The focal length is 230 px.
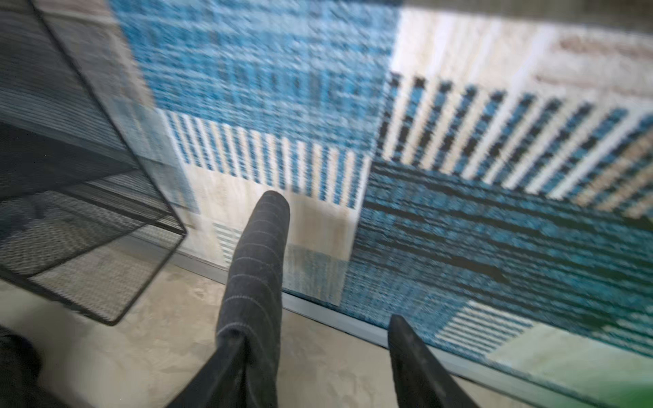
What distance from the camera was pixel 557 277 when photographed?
20.3 cm

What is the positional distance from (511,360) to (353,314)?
213 mm

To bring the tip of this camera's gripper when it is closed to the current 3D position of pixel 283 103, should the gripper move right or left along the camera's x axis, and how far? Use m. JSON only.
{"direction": "left", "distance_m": 0.030}

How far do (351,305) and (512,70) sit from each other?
31.3cm

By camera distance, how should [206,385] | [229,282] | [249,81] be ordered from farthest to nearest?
1. [249,81]
2. [229,282]
3. [206,385]

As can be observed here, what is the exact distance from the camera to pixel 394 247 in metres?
0.244

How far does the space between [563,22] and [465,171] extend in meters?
0.086

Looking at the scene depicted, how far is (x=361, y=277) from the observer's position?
29.8 cm

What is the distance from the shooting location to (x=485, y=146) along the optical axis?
0.154 m

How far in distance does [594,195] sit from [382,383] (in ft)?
0.914

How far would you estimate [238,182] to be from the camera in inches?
10.21

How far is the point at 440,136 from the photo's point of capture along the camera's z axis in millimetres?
159

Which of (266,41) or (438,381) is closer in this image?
(438,381)

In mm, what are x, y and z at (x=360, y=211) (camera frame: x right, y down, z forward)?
(38, 10, 229)

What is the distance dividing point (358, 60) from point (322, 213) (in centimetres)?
14.2

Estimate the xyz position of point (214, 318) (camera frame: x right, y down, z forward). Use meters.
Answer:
(-0.155, 0.157, 0.329)

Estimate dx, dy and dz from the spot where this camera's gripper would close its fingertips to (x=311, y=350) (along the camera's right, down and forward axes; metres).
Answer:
(-0.014, 0.137, 0.214)

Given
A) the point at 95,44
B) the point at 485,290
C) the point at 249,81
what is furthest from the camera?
the point at 485,290

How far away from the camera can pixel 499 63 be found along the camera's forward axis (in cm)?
12.4

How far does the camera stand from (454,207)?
192mm

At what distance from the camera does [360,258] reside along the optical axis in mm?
274

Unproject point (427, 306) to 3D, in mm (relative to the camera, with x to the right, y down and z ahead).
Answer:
(133, 124, 290)

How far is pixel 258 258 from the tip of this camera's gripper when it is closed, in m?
0.044

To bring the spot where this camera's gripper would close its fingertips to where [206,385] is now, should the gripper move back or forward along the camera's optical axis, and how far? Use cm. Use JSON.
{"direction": "back", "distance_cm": 3.4}

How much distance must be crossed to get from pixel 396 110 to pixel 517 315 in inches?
10.03

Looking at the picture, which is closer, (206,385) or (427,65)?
(206,385)

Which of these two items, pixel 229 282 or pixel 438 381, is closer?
pixel 438 381
